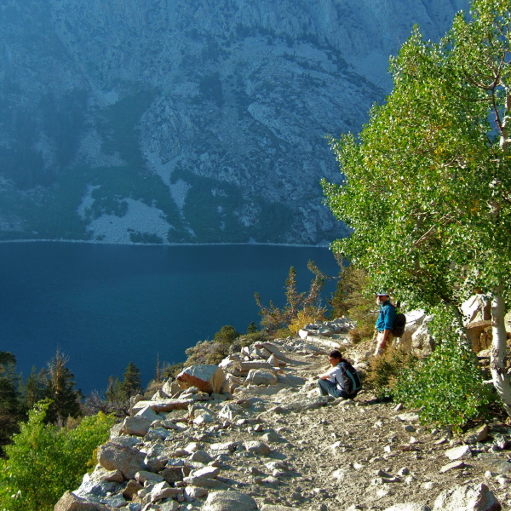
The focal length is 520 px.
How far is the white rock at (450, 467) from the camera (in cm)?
623.4
